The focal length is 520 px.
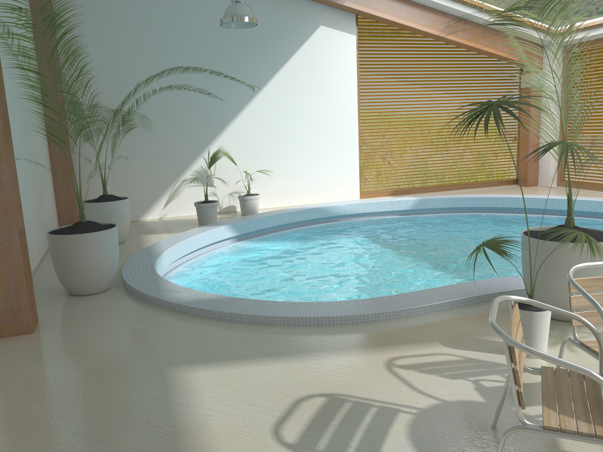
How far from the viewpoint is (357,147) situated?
1064 cm

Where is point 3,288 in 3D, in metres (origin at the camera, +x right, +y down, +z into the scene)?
(-2.34, 0.49, 4.10)

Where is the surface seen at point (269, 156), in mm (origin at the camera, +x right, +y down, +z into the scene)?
(-608, -1347, 10080)

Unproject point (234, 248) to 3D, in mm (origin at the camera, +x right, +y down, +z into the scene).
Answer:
(-1052, 344, 8144)

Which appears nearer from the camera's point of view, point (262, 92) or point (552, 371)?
point (552, 371)

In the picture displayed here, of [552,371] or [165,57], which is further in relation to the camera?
[165,57]

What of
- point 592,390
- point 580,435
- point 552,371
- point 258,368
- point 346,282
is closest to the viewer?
point 580,435

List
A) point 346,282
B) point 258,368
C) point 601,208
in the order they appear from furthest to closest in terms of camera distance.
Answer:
point 601,208 → point 346,282 → point 258,368

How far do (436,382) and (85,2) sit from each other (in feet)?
27.6

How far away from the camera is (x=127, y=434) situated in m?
2.75

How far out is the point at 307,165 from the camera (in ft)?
34.0

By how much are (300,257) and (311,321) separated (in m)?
3.27

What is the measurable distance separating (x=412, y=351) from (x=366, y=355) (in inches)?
12.7

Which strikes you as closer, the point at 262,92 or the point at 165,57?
the point at 165,57

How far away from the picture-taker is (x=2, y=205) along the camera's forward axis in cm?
401

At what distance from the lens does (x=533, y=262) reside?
156 inches

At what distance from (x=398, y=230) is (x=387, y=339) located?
5279mm

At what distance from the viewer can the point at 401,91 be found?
11.3 m

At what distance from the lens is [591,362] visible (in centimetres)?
332

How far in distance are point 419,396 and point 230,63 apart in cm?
792

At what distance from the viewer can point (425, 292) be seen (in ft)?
15.0

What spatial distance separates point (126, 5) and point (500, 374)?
27.6 ft

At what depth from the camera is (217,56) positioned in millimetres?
9459
